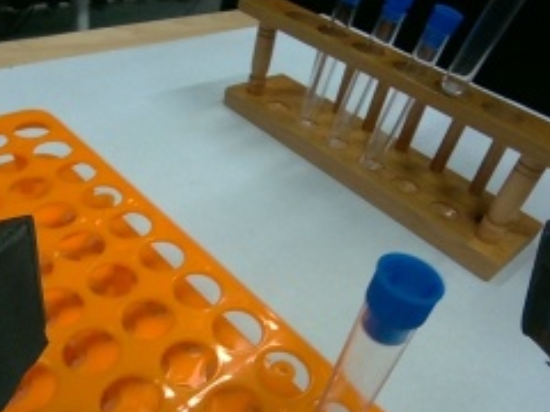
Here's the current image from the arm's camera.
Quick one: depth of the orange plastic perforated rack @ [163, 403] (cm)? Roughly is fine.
About 15 centimeters from the camera.

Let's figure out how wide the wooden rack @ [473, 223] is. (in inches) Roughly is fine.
Looks like 3 inches.

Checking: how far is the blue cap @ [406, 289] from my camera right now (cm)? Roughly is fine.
About 12 centimeters.

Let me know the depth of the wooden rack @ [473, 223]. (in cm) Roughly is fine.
Its depth is about 31 centimeters.

